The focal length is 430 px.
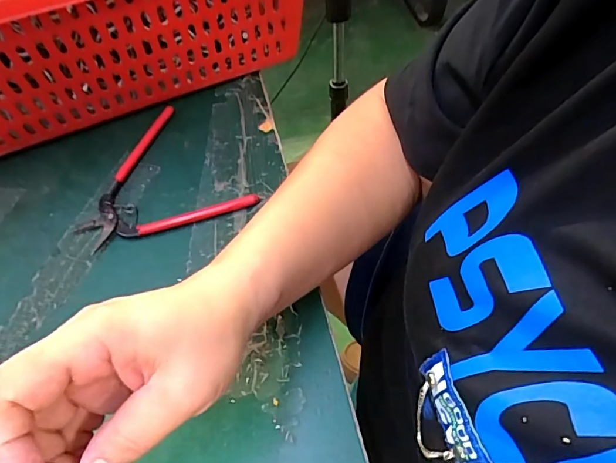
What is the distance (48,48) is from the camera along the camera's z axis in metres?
0.343

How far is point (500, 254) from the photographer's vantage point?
7.29 inches

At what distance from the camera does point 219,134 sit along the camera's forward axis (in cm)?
41.6

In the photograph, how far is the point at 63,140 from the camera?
42.4 cm

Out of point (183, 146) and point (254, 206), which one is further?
point (183, 146)

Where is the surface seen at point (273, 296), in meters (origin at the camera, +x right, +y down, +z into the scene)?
(-0.019, 0.035, 0.231)

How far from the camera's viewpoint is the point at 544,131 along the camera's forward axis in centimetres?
17.7

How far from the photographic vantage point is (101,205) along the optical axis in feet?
1.205

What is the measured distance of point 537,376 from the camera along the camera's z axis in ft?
0.566

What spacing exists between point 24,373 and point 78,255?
0.212 metres

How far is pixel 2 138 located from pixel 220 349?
0.335 metres

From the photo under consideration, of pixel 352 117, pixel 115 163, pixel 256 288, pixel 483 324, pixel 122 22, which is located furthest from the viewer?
pixel 115 163

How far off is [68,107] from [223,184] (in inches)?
6.31

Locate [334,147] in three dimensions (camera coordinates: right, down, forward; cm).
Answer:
(1.8, -5.7, 29.5)

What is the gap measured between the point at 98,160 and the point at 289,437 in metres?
0.311

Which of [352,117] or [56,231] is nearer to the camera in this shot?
[352,117]

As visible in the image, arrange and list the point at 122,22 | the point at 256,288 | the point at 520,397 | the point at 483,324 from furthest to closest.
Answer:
the point at 122,22 > the point at 256,288 > the point at 483,324 > the point at 520,397

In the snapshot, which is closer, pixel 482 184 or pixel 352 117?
pixel 482 184

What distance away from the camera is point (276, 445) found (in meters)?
0.262

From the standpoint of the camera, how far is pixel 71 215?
37.5 cm

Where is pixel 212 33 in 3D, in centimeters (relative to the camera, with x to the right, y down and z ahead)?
(-8.8, -18.1, 39.8)

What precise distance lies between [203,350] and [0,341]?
0.217 m

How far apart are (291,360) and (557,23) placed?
0.766ft
